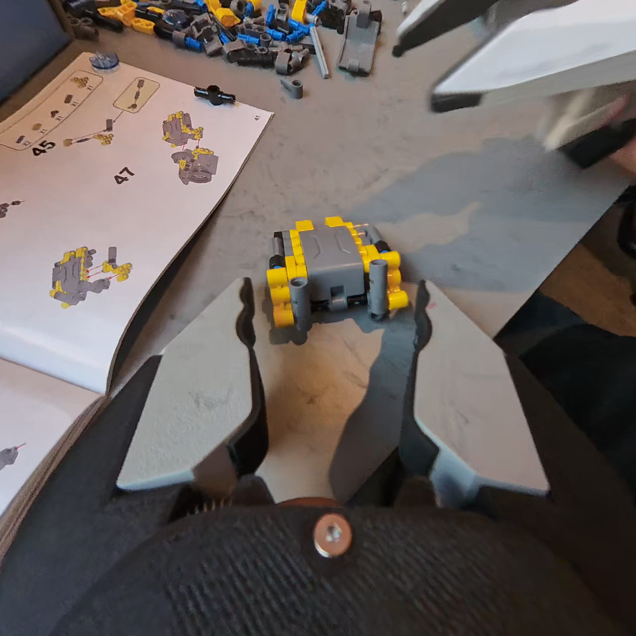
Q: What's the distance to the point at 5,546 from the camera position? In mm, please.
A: approximately 117 millimeters
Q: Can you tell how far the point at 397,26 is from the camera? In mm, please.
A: approximately 242 millimeters
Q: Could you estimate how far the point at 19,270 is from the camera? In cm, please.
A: approximately 14.2 centimeters
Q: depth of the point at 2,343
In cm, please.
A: approximately 13.9 centimeters
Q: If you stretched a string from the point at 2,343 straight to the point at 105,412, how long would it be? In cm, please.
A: approximately 10.2 centimeters
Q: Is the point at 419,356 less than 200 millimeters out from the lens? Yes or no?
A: yes
